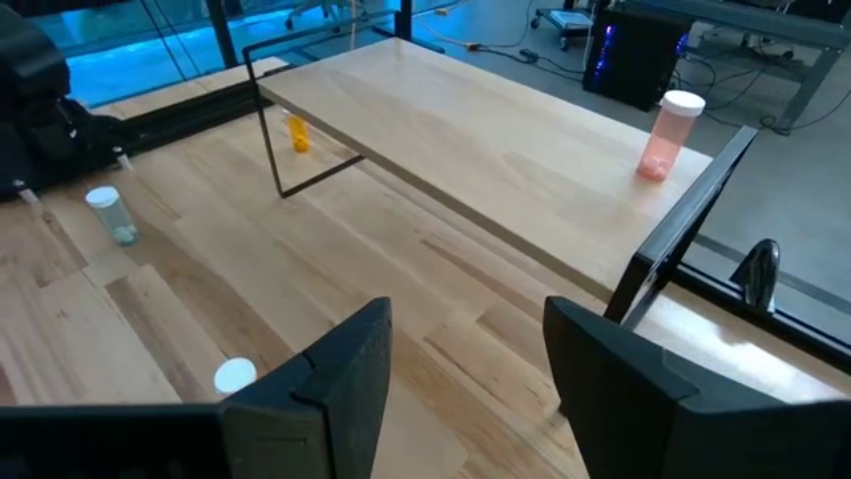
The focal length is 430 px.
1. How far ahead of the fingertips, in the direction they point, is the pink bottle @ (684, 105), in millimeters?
210
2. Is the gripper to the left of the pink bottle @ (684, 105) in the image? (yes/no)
yes
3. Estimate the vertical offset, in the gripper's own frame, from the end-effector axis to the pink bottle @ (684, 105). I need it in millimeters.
up by 38
